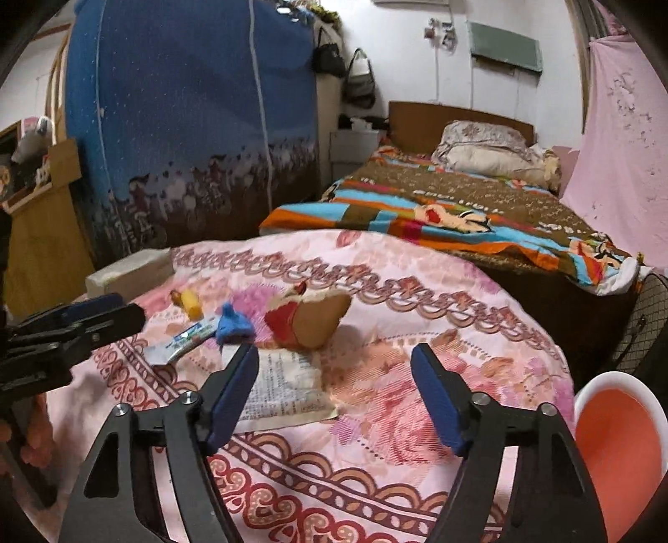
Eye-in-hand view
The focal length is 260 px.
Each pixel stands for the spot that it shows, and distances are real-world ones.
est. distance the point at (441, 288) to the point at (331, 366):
118 millimetres.
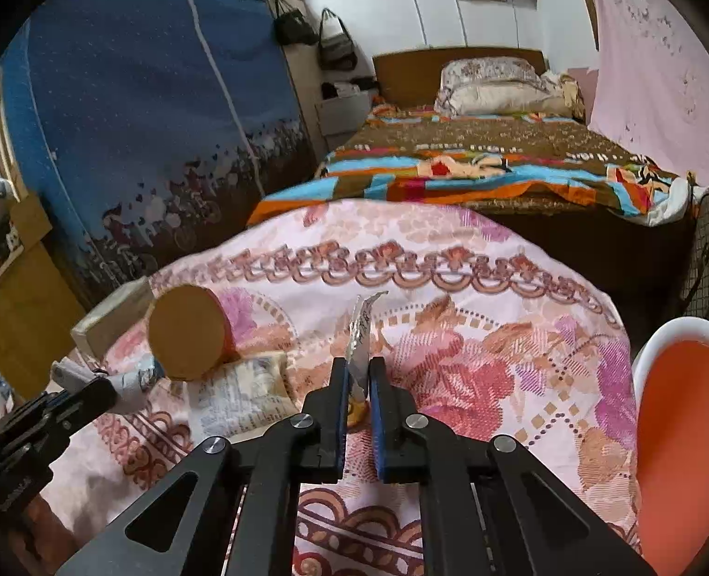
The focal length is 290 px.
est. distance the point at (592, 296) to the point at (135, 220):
977 millimetres.
